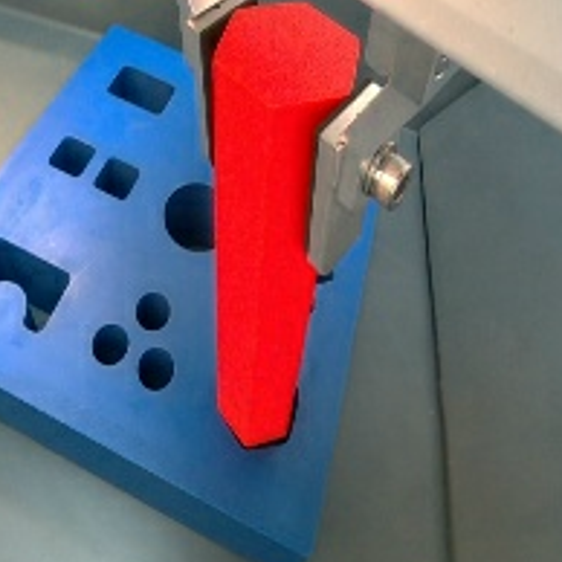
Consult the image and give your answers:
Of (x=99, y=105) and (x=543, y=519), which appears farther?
(x=99, y=105)

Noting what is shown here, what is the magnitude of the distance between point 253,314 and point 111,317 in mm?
117

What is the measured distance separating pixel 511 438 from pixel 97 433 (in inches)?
9.06

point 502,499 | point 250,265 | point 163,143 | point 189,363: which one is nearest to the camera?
point 250,265

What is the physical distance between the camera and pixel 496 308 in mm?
310

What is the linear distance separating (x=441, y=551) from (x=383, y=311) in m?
0.125

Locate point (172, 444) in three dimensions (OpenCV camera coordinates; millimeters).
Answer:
(-53, 60, 217)

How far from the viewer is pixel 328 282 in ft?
0.913

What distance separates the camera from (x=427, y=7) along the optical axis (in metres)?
0.073

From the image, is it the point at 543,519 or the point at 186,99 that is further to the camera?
the point at 186,99

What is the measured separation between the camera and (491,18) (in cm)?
6.8

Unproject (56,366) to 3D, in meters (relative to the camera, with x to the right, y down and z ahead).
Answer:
(-0.113, 0.032, 0.220)

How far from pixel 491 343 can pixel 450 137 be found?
0.527 feet

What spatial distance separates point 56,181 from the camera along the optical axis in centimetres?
27.2

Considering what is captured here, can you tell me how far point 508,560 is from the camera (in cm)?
24.6

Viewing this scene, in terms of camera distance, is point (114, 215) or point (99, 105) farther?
point (99, 105)

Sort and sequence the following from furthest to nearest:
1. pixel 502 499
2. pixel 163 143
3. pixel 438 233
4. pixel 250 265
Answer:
pixel 438 233 → pixel 163 143 → pixel 502 499 → pixel 250 265

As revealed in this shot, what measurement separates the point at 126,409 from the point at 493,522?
206mm

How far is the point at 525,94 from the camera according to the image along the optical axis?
0.230 feet

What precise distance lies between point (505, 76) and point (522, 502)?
23.7 cm

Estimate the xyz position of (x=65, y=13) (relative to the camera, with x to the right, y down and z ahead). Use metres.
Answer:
(-0.203, -0.189, 0.409)

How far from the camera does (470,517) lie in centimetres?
26.7

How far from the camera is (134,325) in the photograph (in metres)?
0.240
